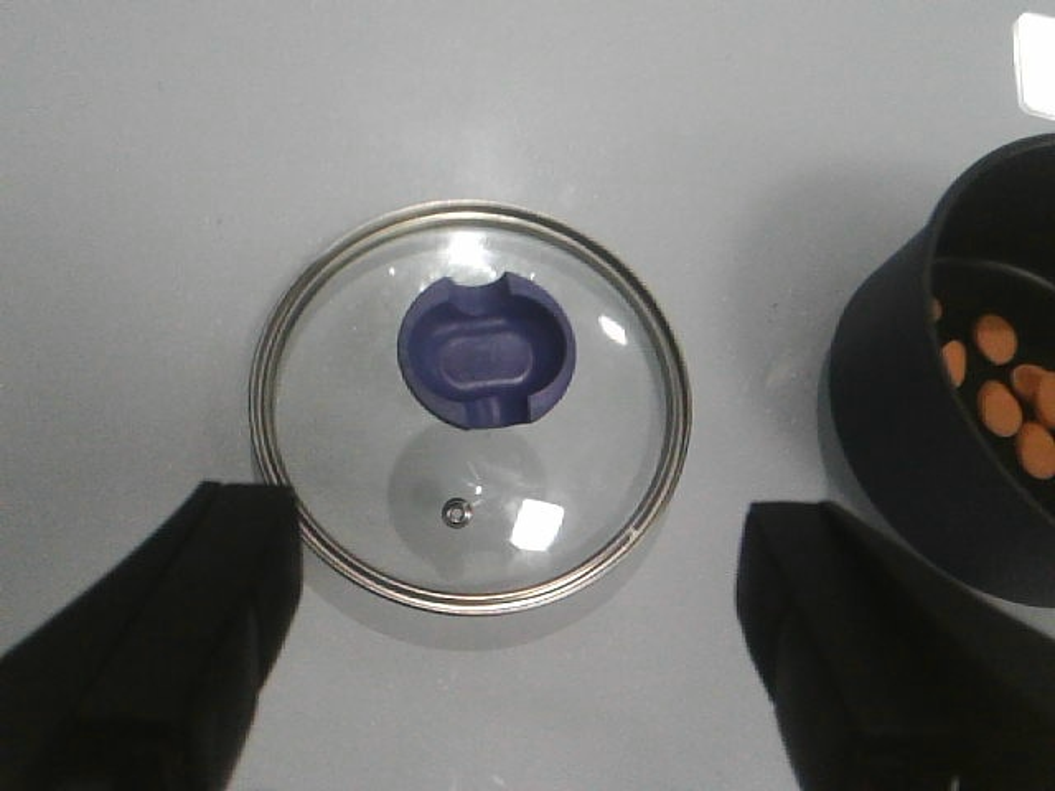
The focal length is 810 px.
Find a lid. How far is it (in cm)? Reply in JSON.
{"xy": [470, 407], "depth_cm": 26.8}
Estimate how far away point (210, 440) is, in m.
0.310
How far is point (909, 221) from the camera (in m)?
0.387
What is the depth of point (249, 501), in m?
0.101
